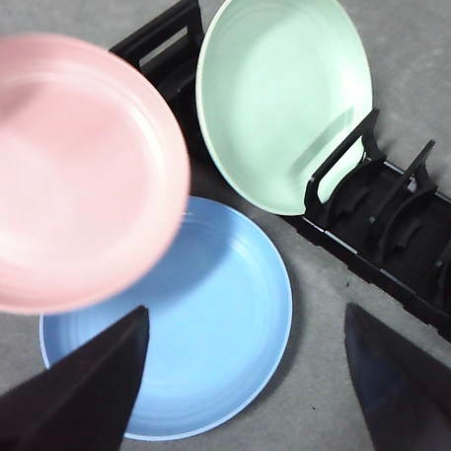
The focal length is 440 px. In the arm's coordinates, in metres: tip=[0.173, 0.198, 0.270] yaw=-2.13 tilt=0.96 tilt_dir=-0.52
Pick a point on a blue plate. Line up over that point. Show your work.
Blue plate: at (215, 297)
Going straight down, the gripper lands at: (257, 441)
Gap right in the image: about -0.035 m
Gap up in the image: about 0.108 m
Image right, in the arm's axes = (cos(yaw), sin(yaw)) = (cos(-2.13), sin(-2.13)) = (-0.531, -0.848)
Image up, in the arm's axes = (-sin(yaw), cos(yaw)) = (0.848, -0.531)
Move = gap right * image right + gap up * image up = -0.035 * (-0.531, -0.848) + 0.108 * (0.848, -0.531) = (0.110, -0.028) m
Target = tip + move = (0.173, 0.198) + (0.110, -0.028) = (0.283, 0.170) m
Distance to move = sqrt(0.110^2 + (-0.028)^2) = 0.114 m
Already lined up (within 0.02 m)? 0.114 >= 0.02, so no
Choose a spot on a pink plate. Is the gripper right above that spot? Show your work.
Pink plate: at (55, 179)
Going straight down, the gripper lands at: (257, 441)
Gap right in the image: about -0.140 m
Gap up in the image: about 0.151 m
Image right, in the arm's axes = (cos(yaw), sin(yaw)) = (cos(-2.13), sin(-2.13)) = (-0.531, -0.848)
Image up, in the arm's axes = (-sin(yaw), cos(yaw)) = (0.848, -0.531)
Move = gap right * image right + gap up * image up = -0.140 * (-0.531, -0.848) + 0.151 * (0.848, -0.531) = (0.202, 0.039) m
Target = tip + move = (0.173, 0.198) + (0.202, 0.039) = (0.375, 0.237) m
Distance to move = sqrt(0.202^2 + 0.039^2) = 0.206 m
Lined up (within 0.02 m)? 0.206 >= 0.02, so no
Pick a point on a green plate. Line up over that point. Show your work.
Green plate: at (283, 90)
Going straight down, the gripper lands at: (257, 441)
Gap right in the image: about 0.026 m
Gap up in the image: about 0.276 m
Image right, in the arm's axes = (cos(yaw), sin(yaw)) = (cos(-2.13), sin(-2.13)) = (-0.531, -0.848)
Image up, in the arm's axes = (-sin(yaw), cos(yaw)) = (0.848, -0.531)
Move = gap right * image right + gap up * image up = 0.026 * (-0.531, -0.848) + 0.276 * (0.848, -0.531) = (0.220, -0.169) m
Target = tip + move = (0.173, 0.198) + (0.220, -0.169) = (0.393, 0.029) m
Distance to move = sqrt(0.220^2 + (-0.169)^2) = 0.277 m
Already lined up (within 0.02 m)? 0.277 >= 0.02, so no
